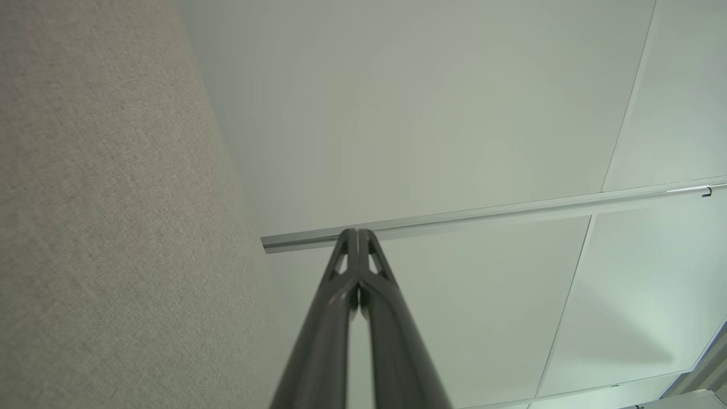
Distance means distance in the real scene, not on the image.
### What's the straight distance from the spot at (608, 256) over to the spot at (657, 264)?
Looks like 25.9 centimeters.

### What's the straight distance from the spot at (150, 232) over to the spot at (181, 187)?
Looks like 6.3 centimeters.

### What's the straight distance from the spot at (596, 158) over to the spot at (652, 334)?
Looks like 97.0 centimeters.

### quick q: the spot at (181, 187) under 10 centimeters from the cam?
no

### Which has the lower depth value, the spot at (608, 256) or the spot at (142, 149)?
That's the spot at (142, 149).

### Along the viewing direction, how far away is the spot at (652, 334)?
Close to 112.8 centimeters.

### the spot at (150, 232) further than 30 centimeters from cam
no

